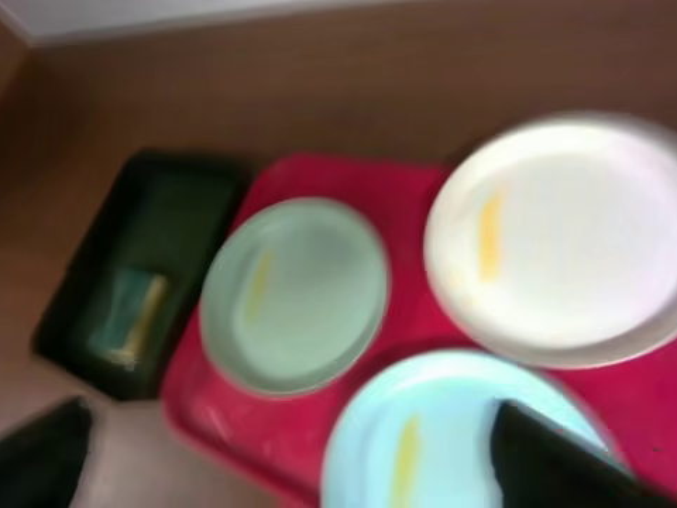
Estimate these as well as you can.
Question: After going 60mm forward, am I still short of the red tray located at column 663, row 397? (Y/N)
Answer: Y

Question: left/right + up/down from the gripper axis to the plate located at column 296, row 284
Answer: right by 6mm, then down by 140mm

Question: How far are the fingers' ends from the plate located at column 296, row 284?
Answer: approx. 346mm

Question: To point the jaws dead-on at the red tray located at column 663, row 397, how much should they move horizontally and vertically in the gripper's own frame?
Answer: right by 240mm, then down by 134mm

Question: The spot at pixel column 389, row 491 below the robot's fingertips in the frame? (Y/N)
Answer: Y

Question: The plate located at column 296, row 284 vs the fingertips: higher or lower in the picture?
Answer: higher

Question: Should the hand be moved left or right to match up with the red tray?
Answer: right

